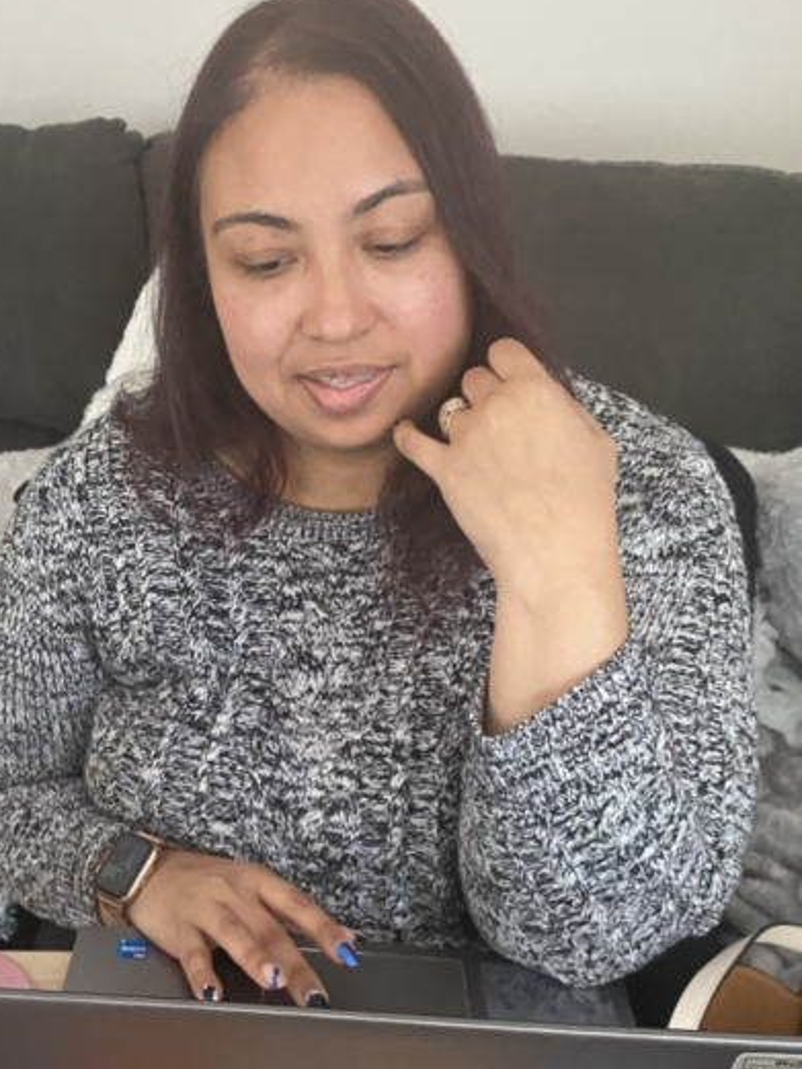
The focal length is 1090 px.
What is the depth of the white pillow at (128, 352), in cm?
141.8
